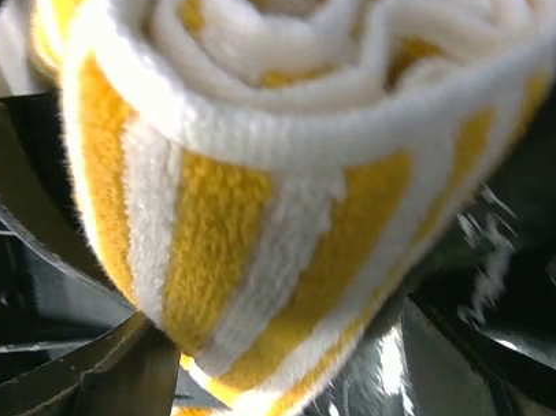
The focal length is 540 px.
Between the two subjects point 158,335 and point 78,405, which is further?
point 158,335

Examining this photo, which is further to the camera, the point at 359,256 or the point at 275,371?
the point at 275,371

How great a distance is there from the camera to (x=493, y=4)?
3.28 inches

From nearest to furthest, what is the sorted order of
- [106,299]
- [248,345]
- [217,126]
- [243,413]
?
1. [217,126]
2. [248,345]
3. [243,413]
4. [106,299]

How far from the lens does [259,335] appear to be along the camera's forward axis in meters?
0.10

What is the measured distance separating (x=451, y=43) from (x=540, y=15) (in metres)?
0.01

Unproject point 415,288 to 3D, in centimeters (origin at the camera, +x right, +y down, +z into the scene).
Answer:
(3.8, 2.2, 14.5)

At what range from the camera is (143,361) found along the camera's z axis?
0.11 metres

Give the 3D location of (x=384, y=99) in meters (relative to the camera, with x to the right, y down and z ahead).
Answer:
(0.015, -0.015, 0.077)

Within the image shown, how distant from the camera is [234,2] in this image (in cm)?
7.4

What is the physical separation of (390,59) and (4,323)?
0.15m

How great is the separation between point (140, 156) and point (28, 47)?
0.466 ft

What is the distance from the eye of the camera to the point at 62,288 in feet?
0.56

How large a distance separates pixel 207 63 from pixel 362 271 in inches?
1.76

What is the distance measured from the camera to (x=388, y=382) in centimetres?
17.2

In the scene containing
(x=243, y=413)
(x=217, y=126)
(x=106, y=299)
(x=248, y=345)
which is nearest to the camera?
(x=217, y=126)

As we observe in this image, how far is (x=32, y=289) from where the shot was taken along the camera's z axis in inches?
6.99

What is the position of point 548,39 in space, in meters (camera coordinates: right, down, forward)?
(0.042, -0.026, 0.082)

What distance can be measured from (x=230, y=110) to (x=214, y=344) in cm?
5.4

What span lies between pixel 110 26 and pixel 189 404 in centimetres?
12.8

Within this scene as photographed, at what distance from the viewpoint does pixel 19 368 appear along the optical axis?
18.0 cm

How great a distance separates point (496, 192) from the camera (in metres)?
0.12

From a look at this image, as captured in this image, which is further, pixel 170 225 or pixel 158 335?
pixel 158 335
